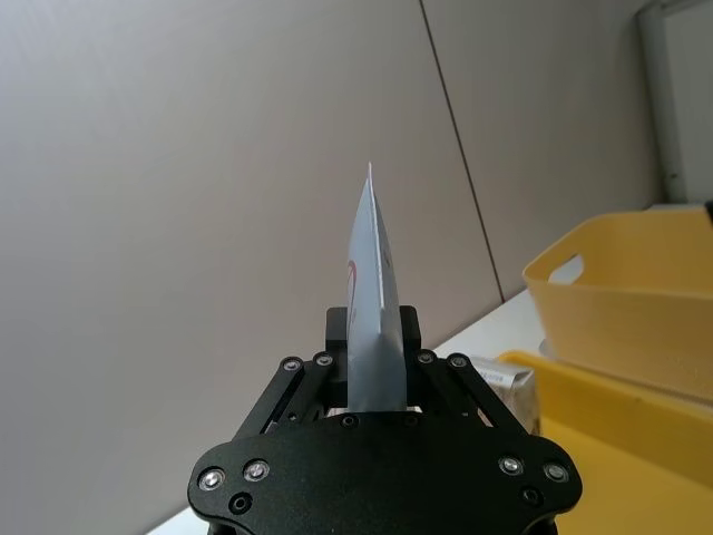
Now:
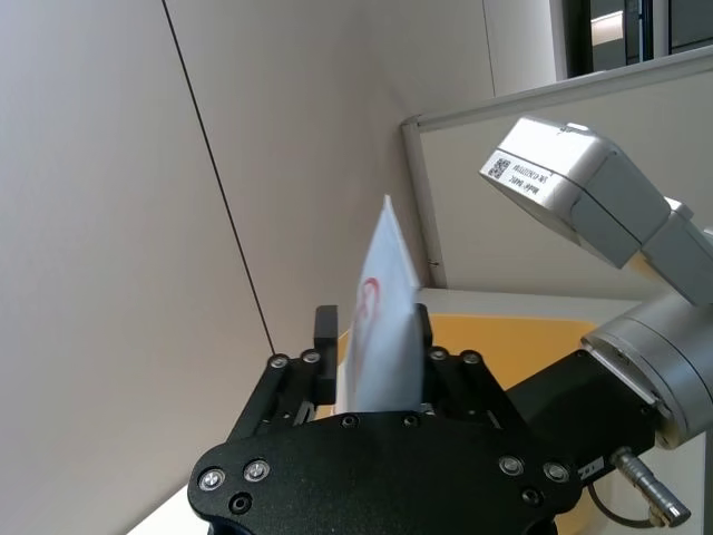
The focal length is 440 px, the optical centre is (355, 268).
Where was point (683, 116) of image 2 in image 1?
out of view
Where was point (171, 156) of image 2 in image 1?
[406, 67]
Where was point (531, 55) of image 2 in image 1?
out of view
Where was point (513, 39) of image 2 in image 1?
out of view
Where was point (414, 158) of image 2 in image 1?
[653, 51]
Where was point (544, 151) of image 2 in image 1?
out of view
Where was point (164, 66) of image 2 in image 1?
out of view
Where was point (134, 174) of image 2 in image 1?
[378, 85]
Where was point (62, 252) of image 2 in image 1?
[329, 154]
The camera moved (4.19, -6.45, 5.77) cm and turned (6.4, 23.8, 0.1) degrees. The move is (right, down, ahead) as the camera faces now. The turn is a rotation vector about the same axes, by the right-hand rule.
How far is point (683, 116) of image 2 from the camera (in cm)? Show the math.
Match in image 1: out of view, so can't triangulate
Depth ~ 61.0 cm
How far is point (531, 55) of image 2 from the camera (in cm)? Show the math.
Match in image 1: out of view, so can't triangulate
Depth ~ 142.2 cm
